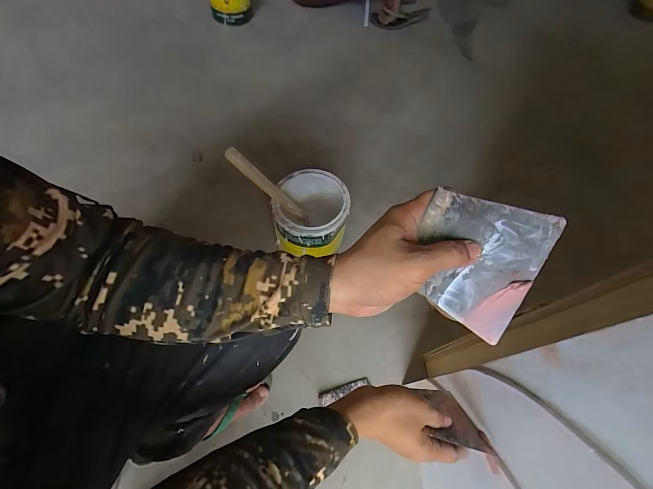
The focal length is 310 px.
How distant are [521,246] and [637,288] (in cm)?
11.9

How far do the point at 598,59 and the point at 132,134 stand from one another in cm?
162.1

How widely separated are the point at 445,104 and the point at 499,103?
187 millimetres

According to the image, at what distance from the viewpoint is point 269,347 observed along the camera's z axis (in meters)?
0.344

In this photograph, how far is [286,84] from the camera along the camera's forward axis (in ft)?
3.722

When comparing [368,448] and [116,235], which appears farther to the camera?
[368,448]

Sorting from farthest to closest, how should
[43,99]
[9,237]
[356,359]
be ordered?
[43,99] → [356,359] → [9,237]

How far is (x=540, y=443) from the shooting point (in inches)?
12.18

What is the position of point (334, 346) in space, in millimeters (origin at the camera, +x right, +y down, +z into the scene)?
(20, 237, 716)

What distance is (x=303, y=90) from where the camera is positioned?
42.88 inches

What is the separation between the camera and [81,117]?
3.055 ft

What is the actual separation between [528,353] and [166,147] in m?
1.038

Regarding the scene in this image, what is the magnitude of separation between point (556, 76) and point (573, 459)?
4.000ft

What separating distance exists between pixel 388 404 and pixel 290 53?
113.3 centimetres

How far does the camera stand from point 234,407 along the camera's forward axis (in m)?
0.592

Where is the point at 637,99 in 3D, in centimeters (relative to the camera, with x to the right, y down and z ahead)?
(111.5, -51.8, 112.5)

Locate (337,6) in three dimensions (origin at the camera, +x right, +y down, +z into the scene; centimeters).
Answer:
(4.3, -93.3, 123.9)

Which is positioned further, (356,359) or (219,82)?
(219,82)

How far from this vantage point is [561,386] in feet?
0.951

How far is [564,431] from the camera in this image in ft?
0.914

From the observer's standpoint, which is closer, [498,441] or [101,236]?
[101,236]

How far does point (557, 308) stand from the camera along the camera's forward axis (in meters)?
0.344

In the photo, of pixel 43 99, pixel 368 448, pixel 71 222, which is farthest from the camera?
pixel 43 99
